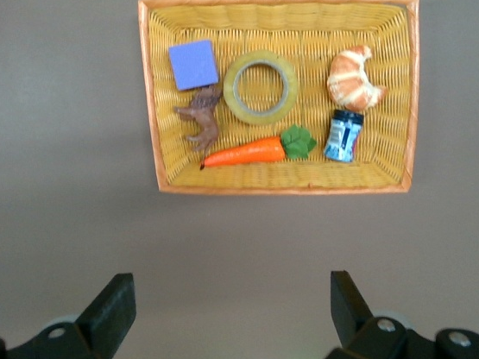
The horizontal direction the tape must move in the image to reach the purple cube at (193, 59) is left.
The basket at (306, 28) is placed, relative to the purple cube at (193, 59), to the right in this shot.
